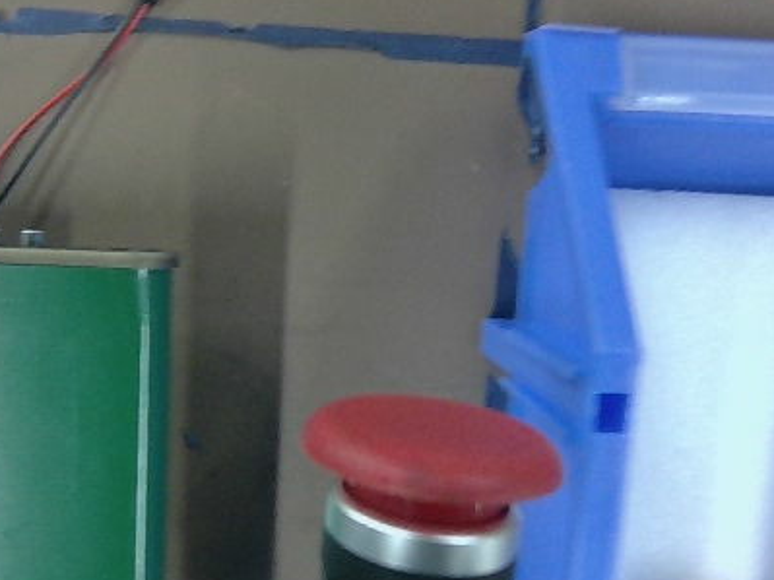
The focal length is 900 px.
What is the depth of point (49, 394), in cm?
29.3
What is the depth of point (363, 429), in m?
0.136
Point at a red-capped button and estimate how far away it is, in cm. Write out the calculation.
Pixel: (427, 462)
Edges: (317, 463), (559, 463)
Apparent size = 559 - 317 = 242 px
Actual size: about 3.6 cm
Distance from the camera = focal length * actual size / apparent size = 900 * 3.6 / 242 = 13.4 cm
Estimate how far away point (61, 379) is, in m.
0.292
